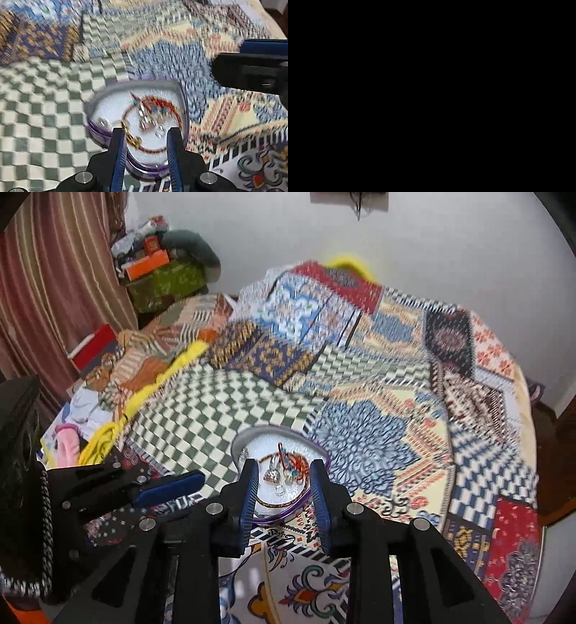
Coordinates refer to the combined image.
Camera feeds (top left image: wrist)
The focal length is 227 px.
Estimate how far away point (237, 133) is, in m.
0.207
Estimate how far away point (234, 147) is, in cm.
19.7
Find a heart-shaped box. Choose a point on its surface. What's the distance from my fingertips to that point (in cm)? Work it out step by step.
Where the fingertips would meet: at (148, 137), depth ≈ 13.1 cm
Heart-shaped box: at (107, 95), depth ≈ 22.8 cm
Forward = object depth − fingertip depth = 22.8 − 13.1 = 9.7 cm
Right of the fingertips ≈ -4.1 cm
Down from the fingertips ≈ -1.7 cm
Straight-line distance = √(forward² + right² + down²) = √(9.7² + (-4.1)² + (-1.7)²) = 10.7 cm
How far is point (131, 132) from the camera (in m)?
0.206
